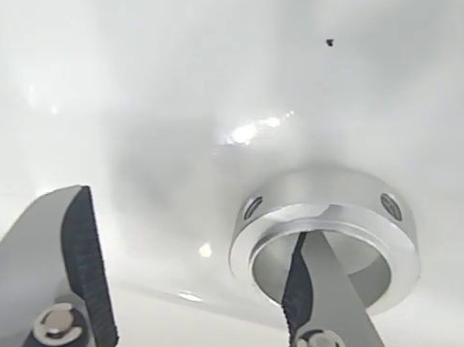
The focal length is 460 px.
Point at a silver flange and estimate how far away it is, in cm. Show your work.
Location: (367, 225)
Edges: (235, 228), (416, 247)
Apparent size = √((416 − 235)² + (247 − 228)²) = 182 px
Actual size ≈ 4.4 cm
Depth = focal length × actual size ÷ apparent size = 460 × 4.4 ÷ 182 = 11.1 cm
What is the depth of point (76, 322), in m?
0.089
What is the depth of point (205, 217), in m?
0.137
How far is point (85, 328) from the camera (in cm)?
8.9
